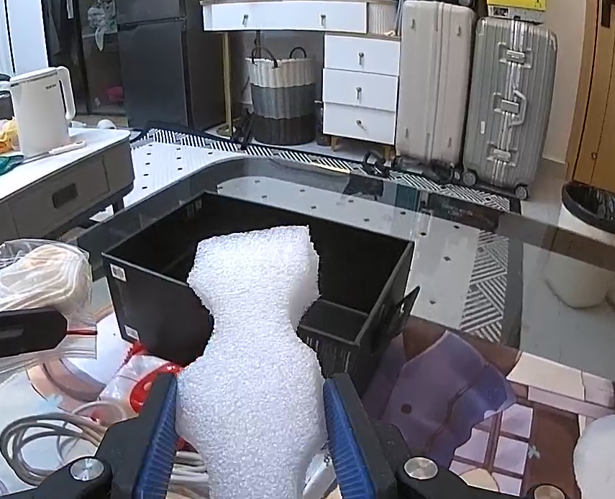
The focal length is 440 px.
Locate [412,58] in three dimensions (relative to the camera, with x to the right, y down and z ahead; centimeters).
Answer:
(45.6, -79.9, 169.7)

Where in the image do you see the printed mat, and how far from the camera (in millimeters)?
(468, 397), 272 millimeters

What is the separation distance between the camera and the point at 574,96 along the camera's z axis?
1.86 metres

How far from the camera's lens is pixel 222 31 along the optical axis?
6.566 ft

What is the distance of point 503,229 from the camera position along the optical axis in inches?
20.29

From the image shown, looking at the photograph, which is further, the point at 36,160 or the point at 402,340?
the point at 36,160

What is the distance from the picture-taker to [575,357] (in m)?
0.31

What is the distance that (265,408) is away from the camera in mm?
104

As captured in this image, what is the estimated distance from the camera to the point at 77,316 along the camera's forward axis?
170 millimetres

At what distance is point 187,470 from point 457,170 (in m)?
1.89

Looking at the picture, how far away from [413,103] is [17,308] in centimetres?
185.6

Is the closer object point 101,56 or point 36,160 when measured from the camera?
point 36,160

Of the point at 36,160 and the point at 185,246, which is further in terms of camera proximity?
the point at 36,160

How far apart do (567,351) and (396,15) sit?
175.5 centimetres

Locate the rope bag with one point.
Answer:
(36, 275)

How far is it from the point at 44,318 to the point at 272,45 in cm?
244.9

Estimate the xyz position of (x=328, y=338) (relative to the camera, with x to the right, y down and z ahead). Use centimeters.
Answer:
(1.0, 4.3, 21.1)

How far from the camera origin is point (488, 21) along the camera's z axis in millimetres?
1505

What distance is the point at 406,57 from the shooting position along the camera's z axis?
1.70 metres
